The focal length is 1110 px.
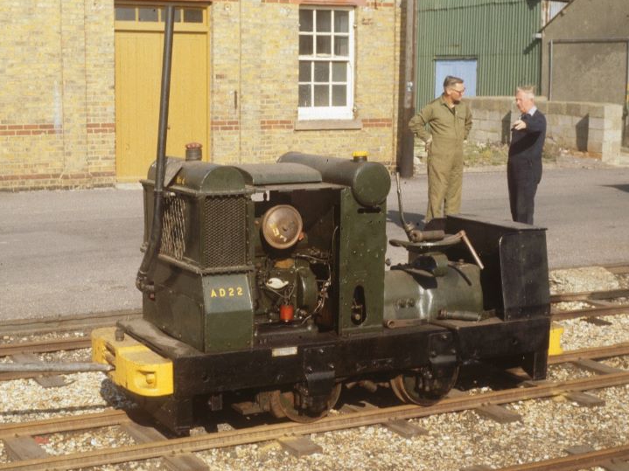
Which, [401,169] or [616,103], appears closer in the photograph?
[401,169]

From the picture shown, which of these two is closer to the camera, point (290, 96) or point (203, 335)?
point (203, 335)

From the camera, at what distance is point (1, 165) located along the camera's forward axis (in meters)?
17.3

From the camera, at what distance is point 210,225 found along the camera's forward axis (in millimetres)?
6262

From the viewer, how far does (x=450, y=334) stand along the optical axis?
706 centimetres

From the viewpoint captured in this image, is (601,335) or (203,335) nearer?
(203,335)

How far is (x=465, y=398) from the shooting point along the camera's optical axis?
745 cm

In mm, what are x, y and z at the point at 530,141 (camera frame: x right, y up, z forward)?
(2172, 941, 11185)

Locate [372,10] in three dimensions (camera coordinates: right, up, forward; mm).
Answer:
(1029, 4023, 19817)

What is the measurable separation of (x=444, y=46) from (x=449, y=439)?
2913 centimetres

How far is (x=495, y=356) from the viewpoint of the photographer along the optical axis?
24.4 ft

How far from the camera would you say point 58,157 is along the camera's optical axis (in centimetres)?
1768

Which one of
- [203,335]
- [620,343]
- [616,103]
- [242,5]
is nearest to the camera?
[203,335]

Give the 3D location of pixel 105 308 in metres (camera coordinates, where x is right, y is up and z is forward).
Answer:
(-1.88, -0.66, 9.97)

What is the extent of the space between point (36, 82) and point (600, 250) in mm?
9005

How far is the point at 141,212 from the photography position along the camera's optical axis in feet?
51.5

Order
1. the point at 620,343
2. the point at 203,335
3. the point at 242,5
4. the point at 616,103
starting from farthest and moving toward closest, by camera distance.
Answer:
the point at 616,103 > the point at 242,5 > the point at 620,343 > the point at 203,335

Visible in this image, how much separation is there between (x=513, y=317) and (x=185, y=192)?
2427 millimetres

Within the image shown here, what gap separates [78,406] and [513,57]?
26.3 meters

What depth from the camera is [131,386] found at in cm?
625

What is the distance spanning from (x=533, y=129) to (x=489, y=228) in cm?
374

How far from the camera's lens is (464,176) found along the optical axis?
2124 cm

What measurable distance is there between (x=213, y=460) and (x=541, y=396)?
8.40 feet
